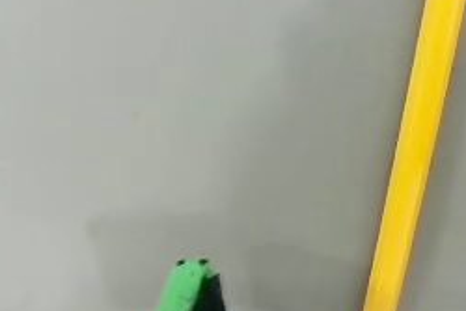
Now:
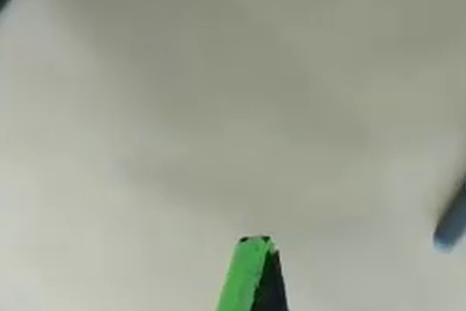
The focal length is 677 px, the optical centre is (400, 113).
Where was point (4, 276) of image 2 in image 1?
out of view
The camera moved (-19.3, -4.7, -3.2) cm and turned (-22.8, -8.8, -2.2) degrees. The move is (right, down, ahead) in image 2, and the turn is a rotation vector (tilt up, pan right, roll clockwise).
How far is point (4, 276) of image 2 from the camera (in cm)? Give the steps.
Same point in image 1: out of view, so can't triangulate
Depth ≈ 31.5 cm
